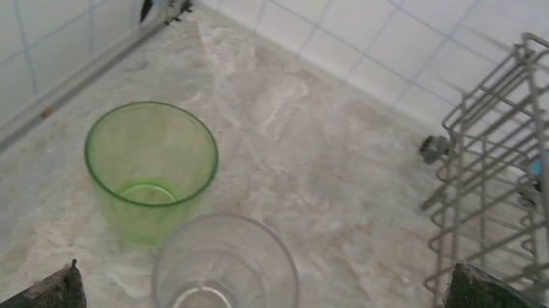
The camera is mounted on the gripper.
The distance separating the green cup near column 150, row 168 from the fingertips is 24.9 cm.
